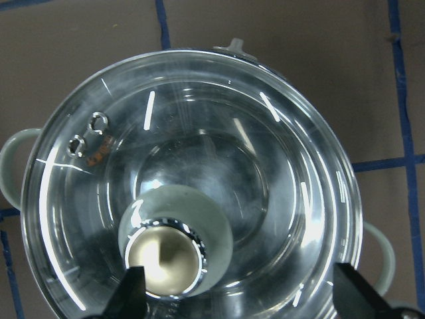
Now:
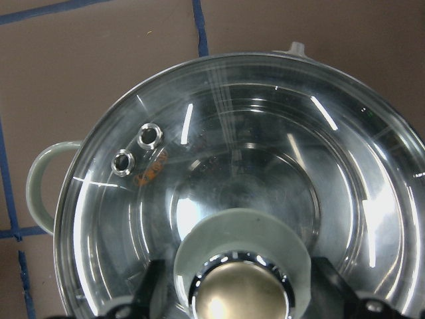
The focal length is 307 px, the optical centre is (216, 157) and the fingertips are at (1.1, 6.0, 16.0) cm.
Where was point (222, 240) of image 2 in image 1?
[156, 209]
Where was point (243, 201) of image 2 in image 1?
[198, 180]
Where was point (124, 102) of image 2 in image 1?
[77, 94]
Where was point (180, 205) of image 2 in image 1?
[144, 183]
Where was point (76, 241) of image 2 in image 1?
[42, 215]
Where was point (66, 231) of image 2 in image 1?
[33, 206]
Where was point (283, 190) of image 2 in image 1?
[234, 172]
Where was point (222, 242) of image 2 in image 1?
[156, 210]
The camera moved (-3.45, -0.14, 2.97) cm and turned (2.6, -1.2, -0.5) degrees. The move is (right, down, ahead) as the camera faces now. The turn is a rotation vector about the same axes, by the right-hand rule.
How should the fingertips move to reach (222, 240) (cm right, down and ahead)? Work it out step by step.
Match in image 1: (156, 209)
Lens distortion: small
Without the rotation = (156, 209) rotated by (-2.6, 1.2, 0.5) degrees = (162, 223)
Shift in x = 162 - 222 = -60 px
Pixels from centre = 162 - 216 = -54 px
Depth = (focal length * move right - pixels from centre * move ahead) / shift = (307 * (-3.45) - (-54) * 2.97) / (-60) = (-1059.15 - (-160.38)) / (-60) = -898.77 / (-60) = 15.0 cm
Right of the camera = (x - centre x) * depth / focal length = (222 - 216) * 15.0 / 307 = 0.3 cm
Down from the camera = (y - centre y) * depth / focal length = (240 - 157) * 15.0 / 307 = 4.1 cm
Offset = (right, down, depth) - fingertips = (0.3, 4.1, 15.0) - (1.1, 6.0, 16.0) = (-0.8, -1.9, -1.0) cm
Would closing now pinch that exact spot? no
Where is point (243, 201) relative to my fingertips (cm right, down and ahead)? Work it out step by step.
Match in image 1: (198, 180)
Lens distortion: small
Without the rotation = (198, 180) rotated by (-2.6, 1.2, 0.5) degrees = (204, 194)
Shift in x = 204 - 243 = -39 px
Pixels from centre = 204 - 216 = -12 px
Depth = (focal length * move right - pixels from centre * move ahead) / shift = (307 * (-3.45) - (-12) * 2.97) / (-39) = (-1059.15 - (-35.64)) / (-39) = -1023.51 / (-39) = 26.2 cm
Right of the camera = (x - centre x) * depth / focal length = (243 - 216) * 26.2 / 307 = 2.3 cm
Down from the camera = (y - centre y) * depth / focal length = (201 - 157) * 26.2 / 307 = 3.8 cm
Offset = (right, down, depth) - fingertips = (2.3, 3.8, 26.2) - (1.1, 6.0, 16.0) = (1.2, -2.2, 10.2) cm
Would closing now pinch that exact spot? no
